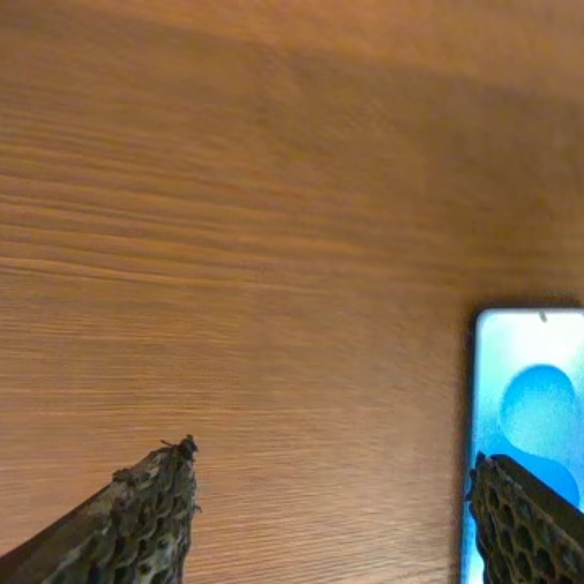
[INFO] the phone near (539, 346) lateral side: Right
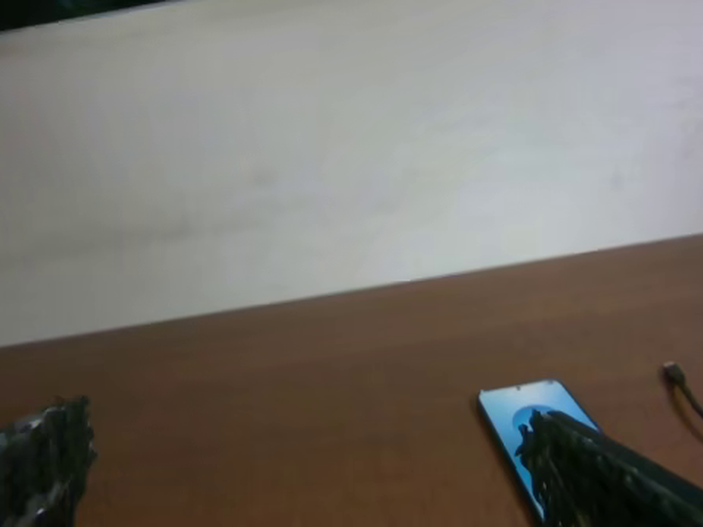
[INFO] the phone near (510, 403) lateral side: Right
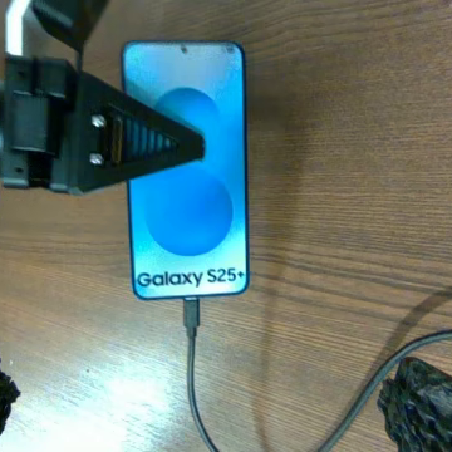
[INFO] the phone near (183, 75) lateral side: Left
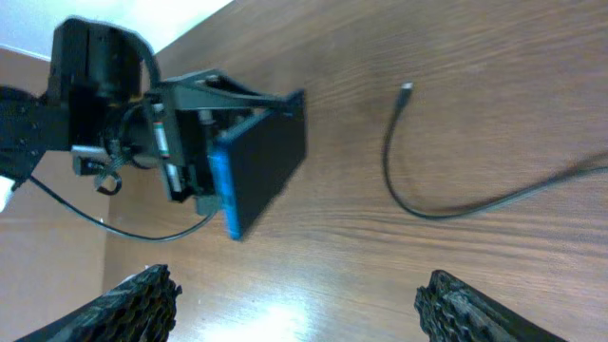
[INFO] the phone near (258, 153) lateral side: Left
